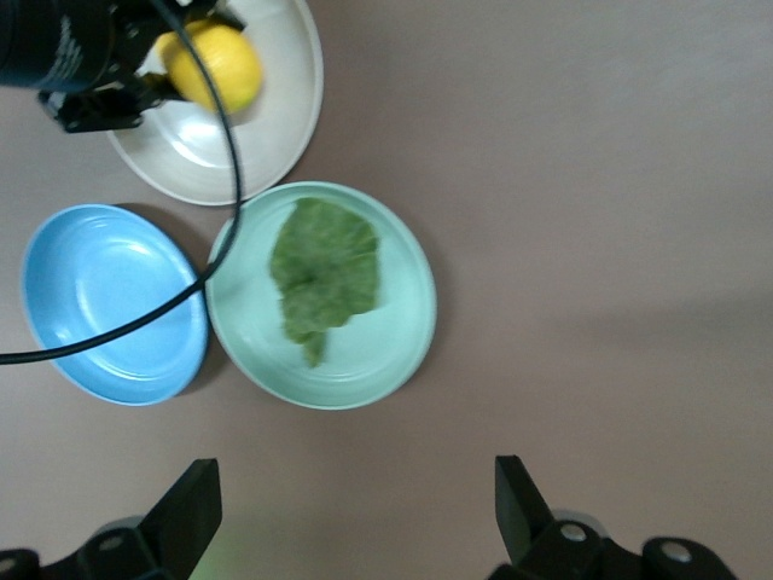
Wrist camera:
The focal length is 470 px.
How is the leaf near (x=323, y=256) positioned relative to the gripper's fingertips? Answer with x, y, z in cm, where the camera axes are x right, y up, z backward.
-4.3, 8.8, -21.4

What is the position of the lemon relative to the gripper's fingertip point, as x, y, z in cm with camera axes x right, y up, z backward?
-9.8, 22.0, -15.8

